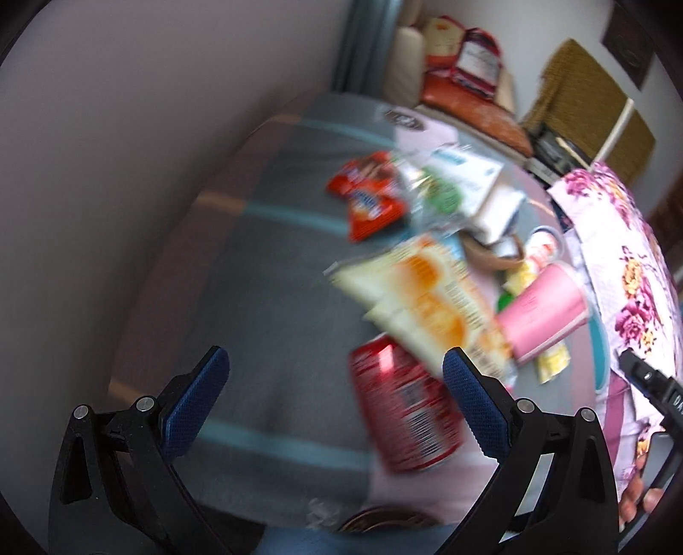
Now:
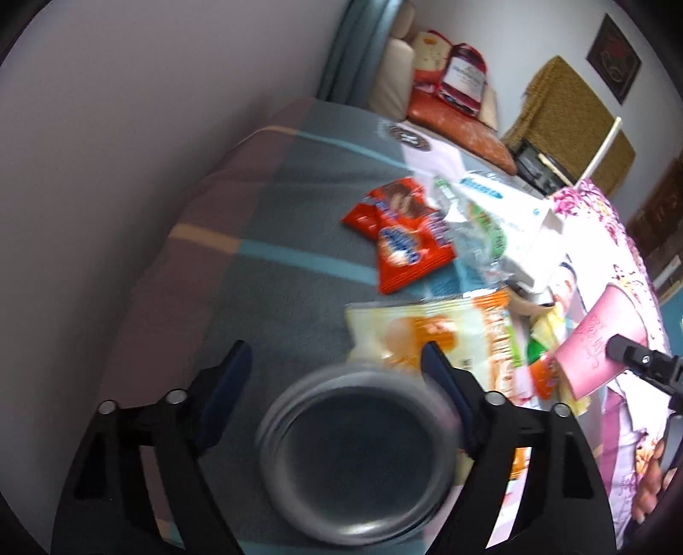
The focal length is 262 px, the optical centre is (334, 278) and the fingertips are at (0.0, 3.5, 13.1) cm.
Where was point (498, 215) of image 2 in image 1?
[456, 178]
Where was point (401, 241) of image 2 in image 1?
[364, 200]
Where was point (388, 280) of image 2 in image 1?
[356, 231]
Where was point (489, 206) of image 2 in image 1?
[449, 171]
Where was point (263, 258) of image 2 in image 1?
[260, 217]
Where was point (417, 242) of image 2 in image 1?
[378, 201]
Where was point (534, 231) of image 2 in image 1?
[486, 188]
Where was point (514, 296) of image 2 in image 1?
[473, 248]
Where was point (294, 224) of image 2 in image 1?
[288, 191]
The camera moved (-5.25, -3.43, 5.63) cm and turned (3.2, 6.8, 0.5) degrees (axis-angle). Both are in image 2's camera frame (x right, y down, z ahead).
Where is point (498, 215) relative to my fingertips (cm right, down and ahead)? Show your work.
Same point in image 1: (456, 178)
Lens distortion: too large to triangulate
Depth by eye ≈ 20.7 cm
Right of the camera ≈ 15.4 cm
Down from the camera ≈ -5.9 cm
Offset = (right, down, depth) - fingertips = (15.4, -5.9, 20.7) - (0.0, 3.5, 13.1) = (15.4, -9.4, 7.6) cm
Is that point where the fingertips would close? no
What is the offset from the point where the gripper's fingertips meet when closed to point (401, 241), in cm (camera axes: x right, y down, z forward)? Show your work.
Same point in image 1: (364, 200)
Lens distortion: small
Without the rotation = (364, 200) rotated by (-3.2, -6.8, -0.5) degrees = (332, 216)
Shift in x = 332 - 401 = -69 px
Pixels from centre = 332 - 334 = -2 px
Depth = (focal length × move right - pixels from centre × move ahead) / shift = (262 × (-5.25) - (-2) × 5.63) / (-69) = (-1375.5 - (-11.26)) / (-69) = -1364.24 / (-69) = 19.8 cm
Right of the camera = (x - centre x) × depth / focal length = (401 - 334) × 19.8 / 262 = 5.1 cm
Down from the camera = (y - centre y) × depth / focal length = (241 - 278) × 19.8 / 262 = -2.8 cm
Offset = (right, down, depth) - fingertips = (5.1, -2.8, 19.8) - (0.0, 3.5, 13.1) = (5.1, -6.3, 6.7) cm
Is that point where the fingertips would close? no
